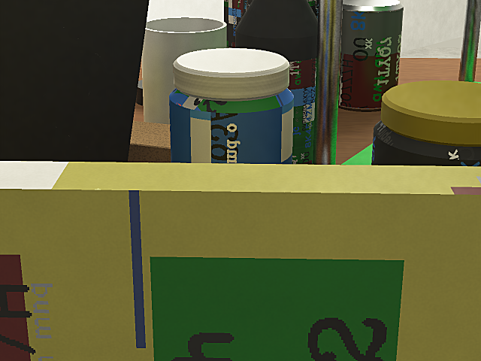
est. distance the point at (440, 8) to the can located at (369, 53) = 466.4 centimetres
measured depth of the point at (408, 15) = 505.0 centimetres
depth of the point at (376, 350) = 21.9 centimetres
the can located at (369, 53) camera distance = 85.7 centimetres
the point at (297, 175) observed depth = 21.4 centimetres
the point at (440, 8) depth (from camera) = 528.2 centimetres
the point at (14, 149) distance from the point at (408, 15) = 475.7 centimetres
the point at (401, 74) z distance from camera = 103.6 centimetres
